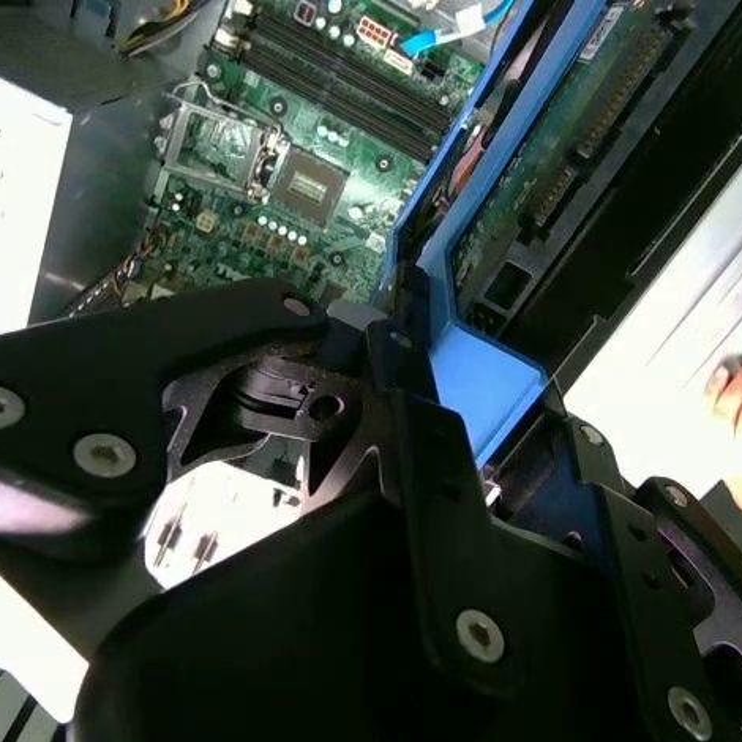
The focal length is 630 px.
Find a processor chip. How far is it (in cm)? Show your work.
Pixel: (308, 188)
Edges: (280, 172), (336, 201)
Span in the image = √((336 − 280)² + (201 − 172)²) = 63 px
Real span ≈ 4.1 cm
Depth = focal length × real span / span in the image = 630 × 4.1 / 63 = 41.0 cm
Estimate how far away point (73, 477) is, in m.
0.06
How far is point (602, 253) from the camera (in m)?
0.13
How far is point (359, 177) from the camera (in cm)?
41.6
